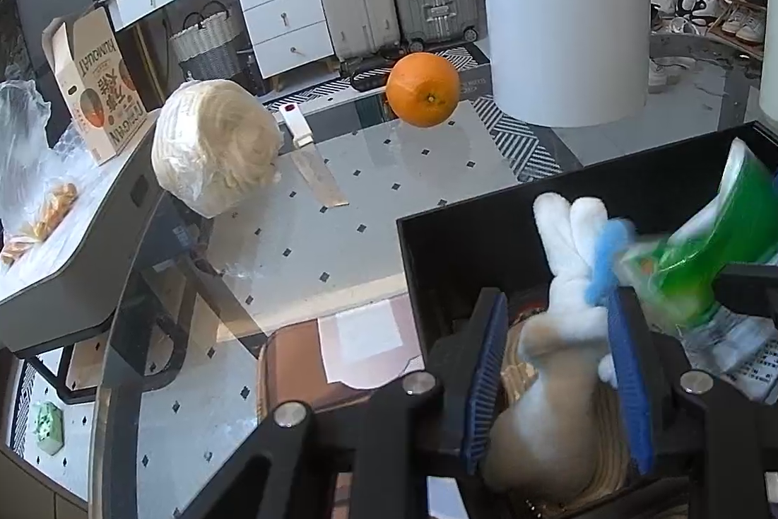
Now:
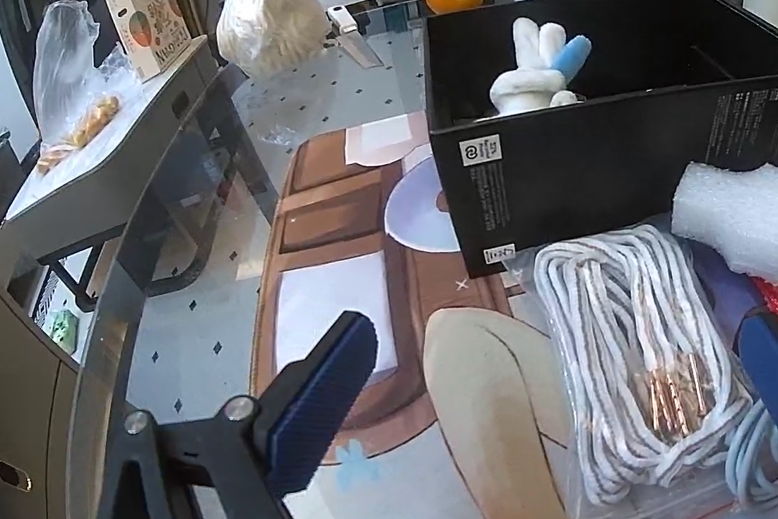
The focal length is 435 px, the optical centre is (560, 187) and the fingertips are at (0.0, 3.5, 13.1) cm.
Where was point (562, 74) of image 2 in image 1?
[608, 307]
